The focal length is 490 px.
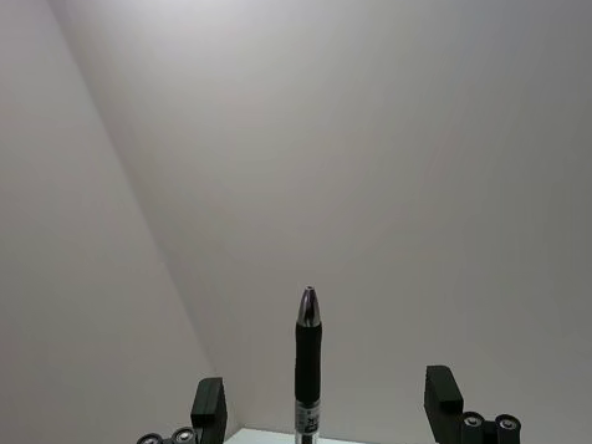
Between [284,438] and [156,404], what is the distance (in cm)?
25.1

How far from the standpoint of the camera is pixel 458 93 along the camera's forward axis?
1.678ft

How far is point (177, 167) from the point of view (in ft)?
2.905

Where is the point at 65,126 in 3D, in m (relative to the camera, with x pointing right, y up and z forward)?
(-0.405, 0.168, 0.881)

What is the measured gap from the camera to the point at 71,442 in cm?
80.3

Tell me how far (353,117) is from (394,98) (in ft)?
0.204

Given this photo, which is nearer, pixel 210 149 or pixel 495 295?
pixel 495 295

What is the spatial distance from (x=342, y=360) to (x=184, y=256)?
39.7 cm

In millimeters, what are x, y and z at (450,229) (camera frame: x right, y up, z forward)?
(183, -9, 571)

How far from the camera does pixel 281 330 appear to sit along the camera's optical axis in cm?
85.6

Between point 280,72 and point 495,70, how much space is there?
0.919 feet

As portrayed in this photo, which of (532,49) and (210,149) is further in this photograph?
(210,149)

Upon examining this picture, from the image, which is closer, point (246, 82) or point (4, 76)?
point (246, 82)

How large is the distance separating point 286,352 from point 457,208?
1.463 feet

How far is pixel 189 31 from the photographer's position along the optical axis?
2.387 ft

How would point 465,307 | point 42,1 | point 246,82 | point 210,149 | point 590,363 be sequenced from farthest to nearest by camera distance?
1. point 42,1
2. point 210,149
3. point 246,82
4. point 465,307
5. point 590,363

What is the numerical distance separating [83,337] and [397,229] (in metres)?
0.574

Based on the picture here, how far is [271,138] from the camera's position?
70.5 cm

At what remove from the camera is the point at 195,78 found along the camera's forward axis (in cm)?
75.7

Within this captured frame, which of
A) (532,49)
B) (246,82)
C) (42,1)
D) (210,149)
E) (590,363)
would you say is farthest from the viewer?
(42,1)

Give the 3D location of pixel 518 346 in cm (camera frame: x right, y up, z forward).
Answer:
(26.2, -14.7, 56.2)

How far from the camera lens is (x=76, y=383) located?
82.4cm

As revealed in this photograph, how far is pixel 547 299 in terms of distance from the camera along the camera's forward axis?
0.518m
